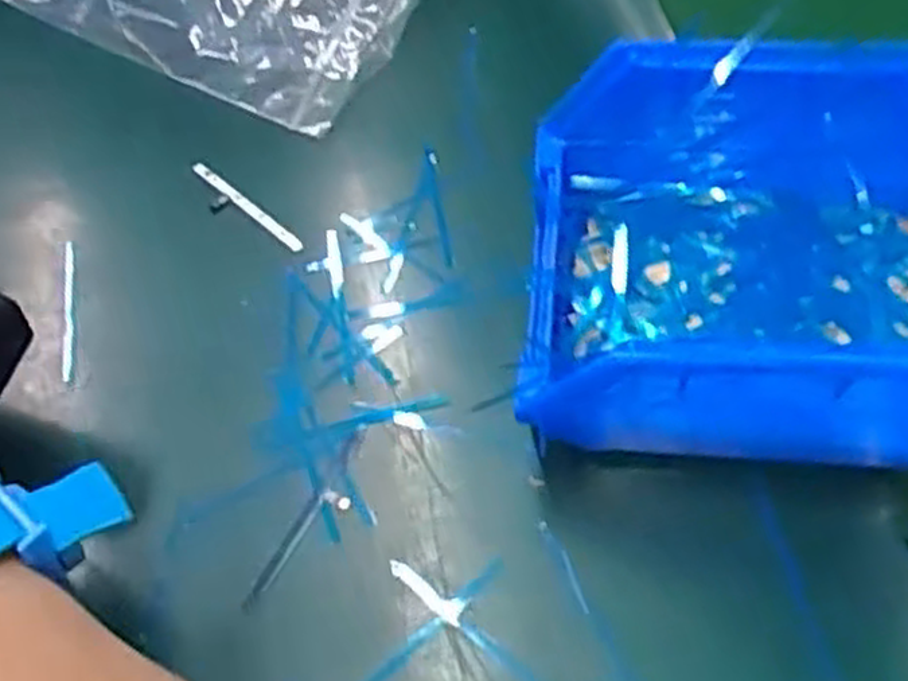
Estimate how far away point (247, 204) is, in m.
0.372
